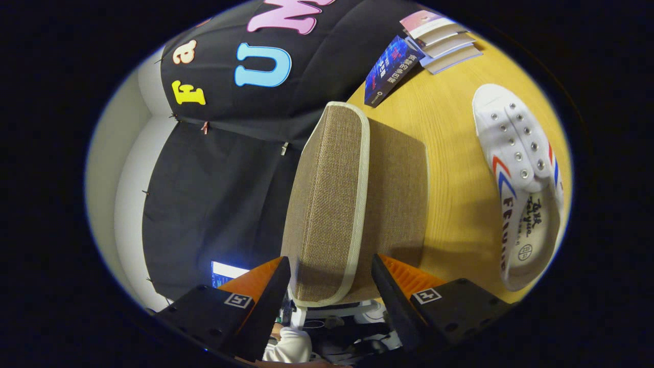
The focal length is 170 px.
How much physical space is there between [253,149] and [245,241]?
2.331 ft

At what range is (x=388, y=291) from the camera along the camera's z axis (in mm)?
89

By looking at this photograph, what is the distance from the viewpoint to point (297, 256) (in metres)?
0.144

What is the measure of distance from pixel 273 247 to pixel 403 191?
985mm

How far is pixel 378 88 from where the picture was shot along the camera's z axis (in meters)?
0.354

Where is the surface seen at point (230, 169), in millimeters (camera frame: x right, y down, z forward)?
(-674, -162, 973)

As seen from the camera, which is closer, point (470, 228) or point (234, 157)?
point (470, 228)

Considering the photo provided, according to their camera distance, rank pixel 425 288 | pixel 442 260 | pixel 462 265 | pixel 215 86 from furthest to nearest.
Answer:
pixel 215 86 > pixel 442 260 > pixel 462 265 > pixel 425 288

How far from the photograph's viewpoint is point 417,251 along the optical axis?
0.196 metres

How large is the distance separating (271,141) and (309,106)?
43.2 centimetres

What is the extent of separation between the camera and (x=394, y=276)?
9.9cm

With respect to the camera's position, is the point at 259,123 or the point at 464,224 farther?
the point at 259,123

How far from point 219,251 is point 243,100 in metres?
1.091

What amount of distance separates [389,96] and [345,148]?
14.46 inches

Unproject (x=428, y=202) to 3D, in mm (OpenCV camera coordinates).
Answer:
(146, 21, 219)

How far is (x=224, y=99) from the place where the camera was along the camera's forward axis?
74.4 cm

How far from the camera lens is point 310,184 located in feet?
0.513

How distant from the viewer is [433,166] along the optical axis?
0.225 meters

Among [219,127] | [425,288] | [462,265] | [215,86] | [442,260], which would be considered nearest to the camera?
[425,288]

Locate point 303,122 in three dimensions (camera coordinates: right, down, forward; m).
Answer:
(-0.177, -0.510, 1.003)

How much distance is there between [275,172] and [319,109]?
0.548 m

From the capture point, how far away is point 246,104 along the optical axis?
81.2 centimetres

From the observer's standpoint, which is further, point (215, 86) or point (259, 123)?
point (259, 123)
